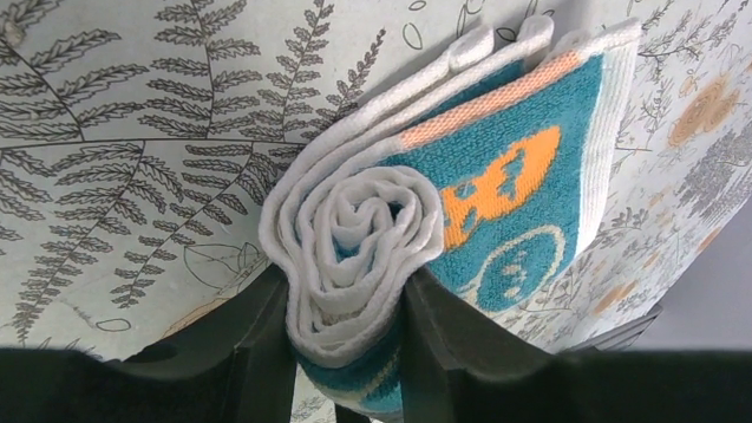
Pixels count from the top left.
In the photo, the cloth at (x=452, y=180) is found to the right of the gripper.
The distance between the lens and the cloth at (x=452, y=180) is six inches.
